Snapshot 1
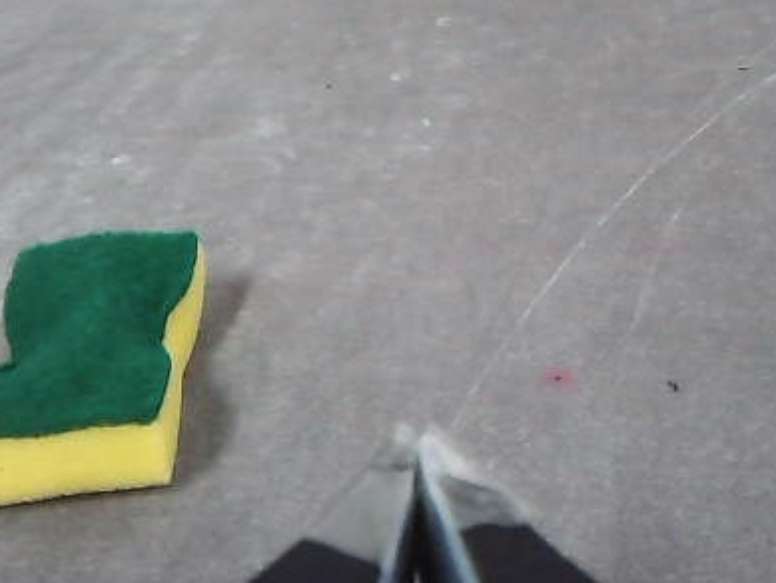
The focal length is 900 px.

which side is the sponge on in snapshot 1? Left
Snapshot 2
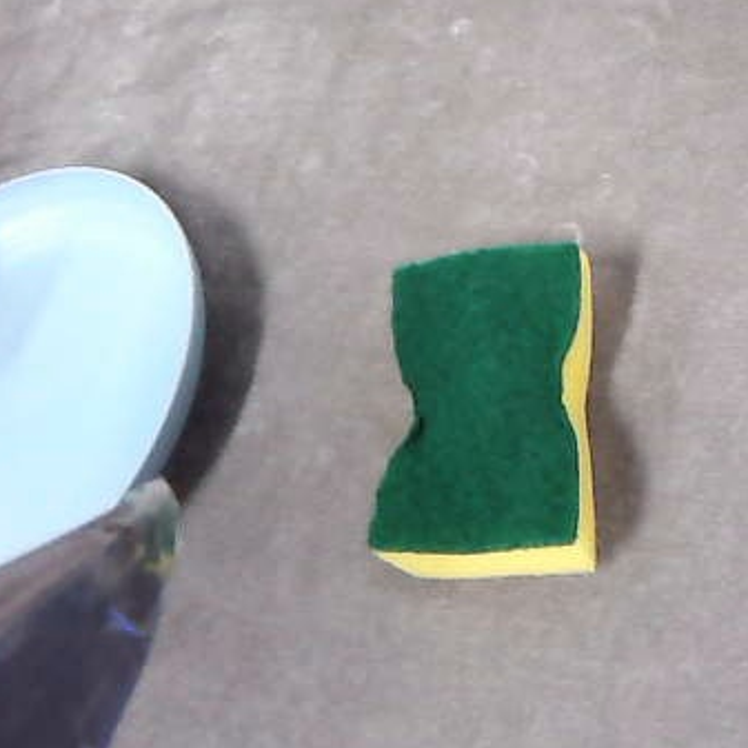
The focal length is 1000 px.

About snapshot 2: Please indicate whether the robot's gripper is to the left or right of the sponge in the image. Right
